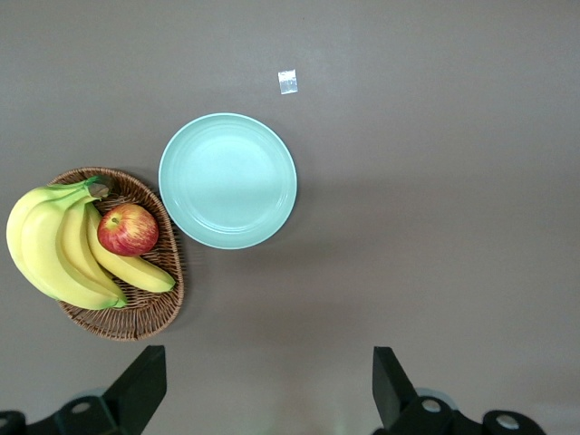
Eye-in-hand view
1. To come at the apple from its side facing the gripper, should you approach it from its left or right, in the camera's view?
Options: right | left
right
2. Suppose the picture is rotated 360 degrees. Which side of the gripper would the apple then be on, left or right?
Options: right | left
left
